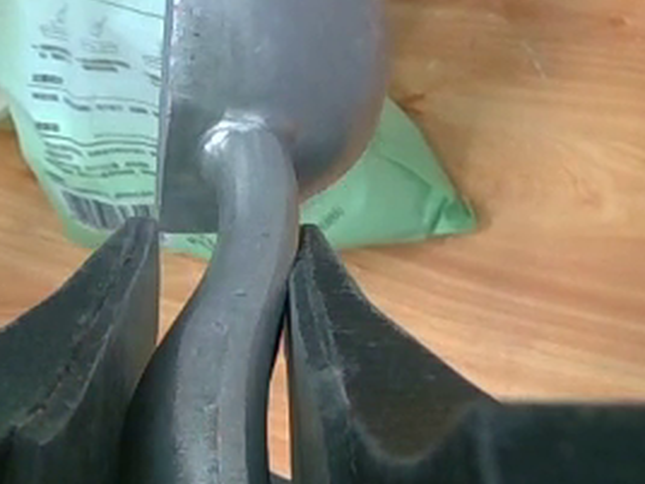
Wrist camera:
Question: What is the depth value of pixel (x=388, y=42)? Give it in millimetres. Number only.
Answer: 163

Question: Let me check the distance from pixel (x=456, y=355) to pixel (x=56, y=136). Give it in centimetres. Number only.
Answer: 22.6

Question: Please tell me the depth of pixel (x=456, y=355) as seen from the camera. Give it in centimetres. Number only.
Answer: 46.2

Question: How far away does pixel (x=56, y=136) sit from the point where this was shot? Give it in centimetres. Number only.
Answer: 46.9

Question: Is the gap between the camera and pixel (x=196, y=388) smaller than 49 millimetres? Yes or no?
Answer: No

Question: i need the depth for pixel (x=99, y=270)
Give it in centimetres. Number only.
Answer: 12.0

